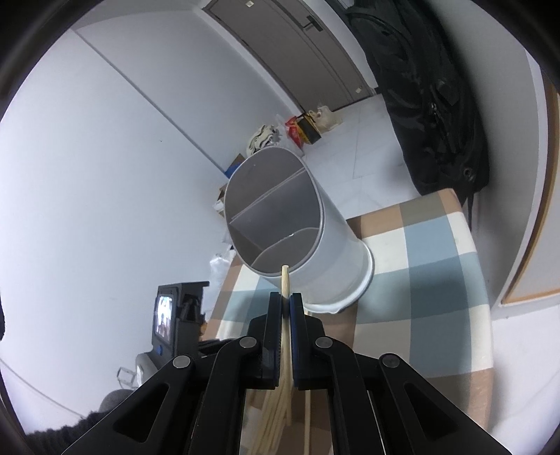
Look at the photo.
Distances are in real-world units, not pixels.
Euclidean distance pixel (190, 257) to pixel (159, 326): 39in
the black backpack near (431, 105) z distance from camera: 8in
pixel (301, 78) depth (from camera): 72in
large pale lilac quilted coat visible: No
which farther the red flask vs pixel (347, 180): Not in the image
distance from camera to the small screen: 6in
